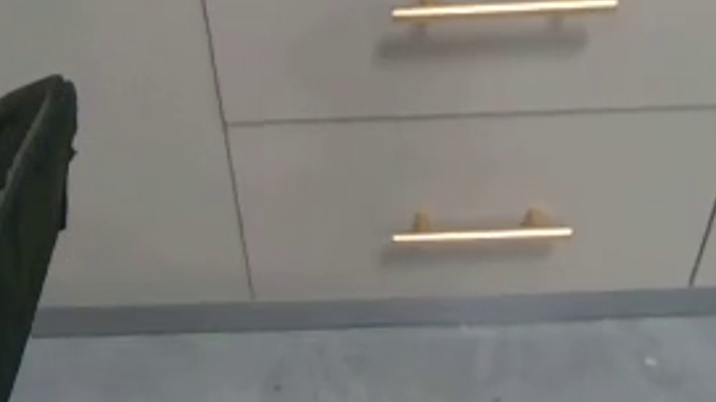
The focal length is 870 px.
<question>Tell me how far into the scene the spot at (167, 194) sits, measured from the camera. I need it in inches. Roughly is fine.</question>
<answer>27 inches</answer>
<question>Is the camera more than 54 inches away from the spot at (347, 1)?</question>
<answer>nope</answer>
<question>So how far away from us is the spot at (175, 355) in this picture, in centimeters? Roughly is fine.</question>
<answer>87 centimeters</answer>
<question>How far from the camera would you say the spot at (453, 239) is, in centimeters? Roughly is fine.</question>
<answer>73 centimeters</answer>
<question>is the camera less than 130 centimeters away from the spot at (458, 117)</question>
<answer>yep</answer>
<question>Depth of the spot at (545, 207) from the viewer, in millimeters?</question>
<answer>714 millimeters</answer>
